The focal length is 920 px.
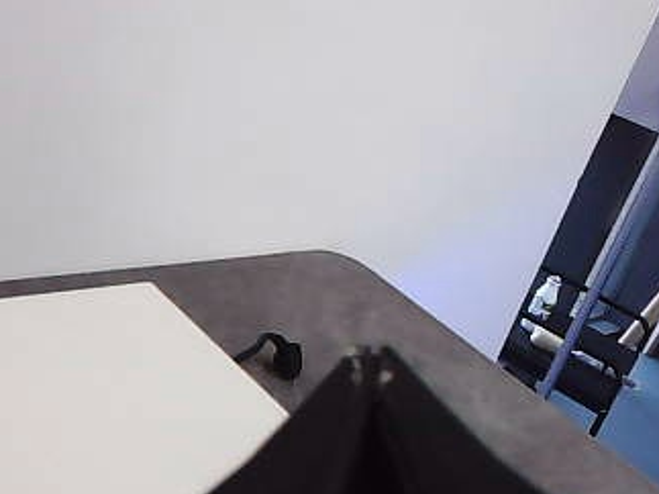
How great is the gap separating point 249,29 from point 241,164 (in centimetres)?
15.1

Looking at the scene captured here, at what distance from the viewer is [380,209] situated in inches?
46.27

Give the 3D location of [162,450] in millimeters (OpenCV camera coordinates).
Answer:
(-74, 89, 420)

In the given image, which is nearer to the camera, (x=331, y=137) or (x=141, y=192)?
(x=141, y=192)

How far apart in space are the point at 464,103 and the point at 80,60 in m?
0.555

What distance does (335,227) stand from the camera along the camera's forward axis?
1.132 meters

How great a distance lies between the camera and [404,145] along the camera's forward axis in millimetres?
1133

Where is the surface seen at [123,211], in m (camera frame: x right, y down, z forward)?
(-0.194, -0.034, 0.882)

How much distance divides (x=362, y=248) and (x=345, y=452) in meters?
1.097

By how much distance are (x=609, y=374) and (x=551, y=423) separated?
3.277 feet

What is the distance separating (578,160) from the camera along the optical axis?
147.7cm

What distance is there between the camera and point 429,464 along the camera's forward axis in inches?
3.74

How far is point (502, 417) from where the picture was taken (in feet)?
3.073

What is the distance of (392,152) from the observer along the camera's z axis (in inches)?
44.29

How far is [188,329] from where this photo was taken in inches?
20.24

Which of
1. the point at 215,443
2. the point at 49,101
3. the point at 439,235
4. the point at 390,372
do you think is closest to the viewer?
the point at 390,372

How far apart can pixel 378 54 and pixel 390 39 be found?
0.069ft

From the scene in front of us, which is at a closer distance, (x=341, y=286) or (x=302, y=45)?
(x=302, y=45)

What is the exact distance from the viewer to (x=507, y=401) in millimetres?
973

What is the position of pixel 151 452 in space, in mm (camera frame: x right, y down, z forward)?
(-77, 89, 417)

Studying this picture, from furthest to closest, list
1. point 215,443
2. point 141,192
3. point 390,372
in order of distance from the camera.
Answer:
point 141,192 > point 215,443 > point 390,372

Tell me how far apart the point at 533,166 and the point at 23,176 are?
0.825m

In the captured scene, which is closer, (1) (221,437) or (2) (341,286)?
(1) (221,437)
